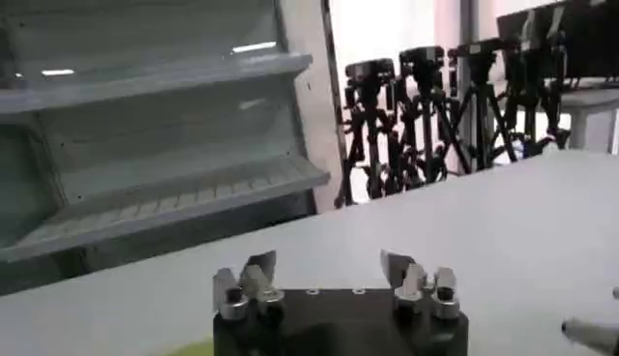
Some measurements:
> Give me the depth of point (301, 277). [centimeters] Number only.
38.9
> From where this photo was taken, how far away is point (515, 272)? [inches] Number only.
13.2
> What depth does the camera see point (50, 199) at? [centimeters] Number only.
108.9
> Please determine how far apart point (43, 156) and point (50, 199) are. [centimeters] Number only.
15.1
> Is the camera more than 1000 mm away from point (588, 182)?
no
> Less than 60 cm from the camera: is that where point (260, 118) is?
no
